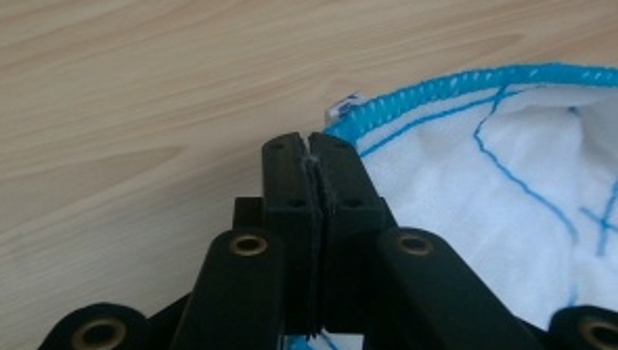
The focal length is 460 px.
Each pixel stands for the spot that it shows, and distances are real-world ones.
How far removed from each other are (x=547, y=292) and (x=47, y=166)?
187 millimetres

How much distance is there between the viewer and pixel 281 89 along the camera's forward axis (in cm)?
19.0

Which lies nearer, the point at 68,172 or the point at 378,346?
the point at 378,346

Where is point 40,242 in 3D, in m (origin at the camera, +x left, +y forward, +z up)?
(0.089, 0.144, -0.022)

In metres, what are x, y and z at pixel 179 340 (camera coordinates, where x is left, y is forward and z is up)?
(0.016, 0.054, -0.020)

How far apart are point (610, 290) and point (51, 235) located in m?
0.200

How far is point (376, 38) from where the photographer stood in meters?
0.214

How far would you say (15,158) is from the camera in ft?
0.505

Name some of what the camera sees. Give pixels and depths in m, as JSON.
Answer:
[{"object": "cloth", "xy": [528, 189], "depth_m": 0.190}]

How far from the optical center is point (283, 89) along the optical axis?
191 millimetres

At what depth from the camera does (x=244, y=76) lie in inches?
7.46

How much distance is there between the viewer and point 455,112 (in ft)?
0.649

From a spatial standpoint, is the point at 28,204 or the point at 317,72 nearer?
the point at 28,204

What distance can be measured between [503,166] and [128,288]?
150 millimetres

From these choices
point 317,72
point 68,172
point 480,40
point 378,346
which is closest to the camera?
point 378,346

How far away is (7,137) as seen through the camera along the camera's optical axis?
6.16 inches

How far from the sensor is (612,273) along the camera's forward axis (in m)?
0.182

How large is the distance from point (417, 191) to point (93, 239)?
0.393ft
